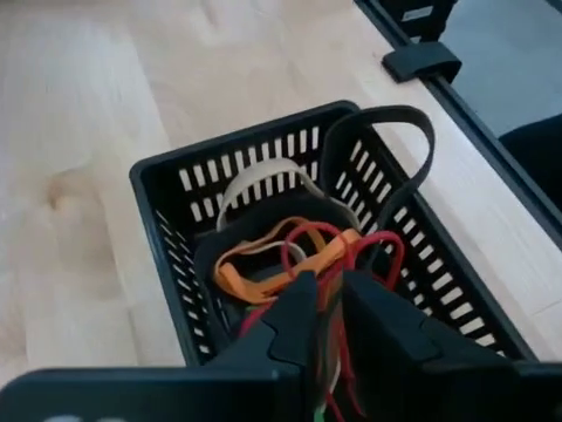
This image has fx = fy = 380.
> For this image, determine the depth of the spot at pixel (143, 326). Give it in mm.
184
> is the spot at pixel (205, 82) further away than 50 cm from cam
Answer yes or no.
no
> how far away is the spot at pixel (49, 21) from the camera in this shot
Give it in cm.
30.0
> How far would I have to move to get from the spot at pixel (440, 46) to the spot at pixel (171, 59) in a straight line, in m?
0.205
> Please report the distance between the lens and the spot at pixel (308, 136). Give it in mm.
188
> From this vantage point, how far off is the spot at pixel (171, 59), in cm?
28.2
